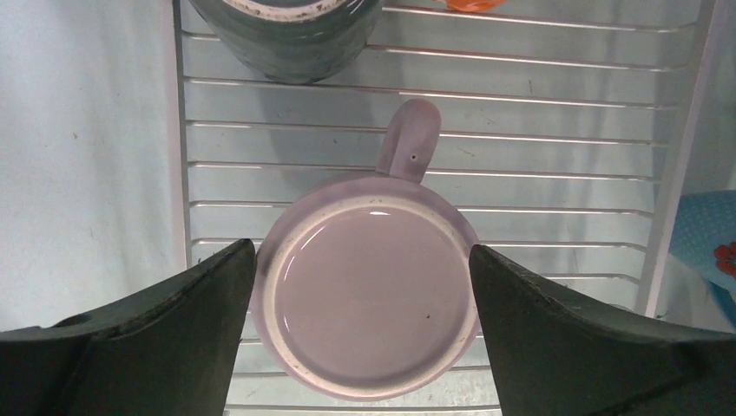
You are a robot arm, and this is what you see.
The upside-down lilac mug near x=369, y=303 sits 15.4 cm from the camera.
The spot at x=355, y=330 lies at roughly 15.6 cm from the camera.
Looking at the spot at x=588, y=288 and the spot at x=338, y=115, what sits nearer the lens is the spot at x=338, y=115.
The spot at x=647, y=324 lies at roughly 7.3 cm from the camera.
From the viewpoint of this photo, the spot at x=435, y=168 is 27.9 cm away.
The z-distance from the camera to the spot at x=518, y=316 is 10.2 cm.
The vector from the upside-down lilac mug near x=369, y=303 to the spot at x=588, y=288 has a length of 24.9 cm.
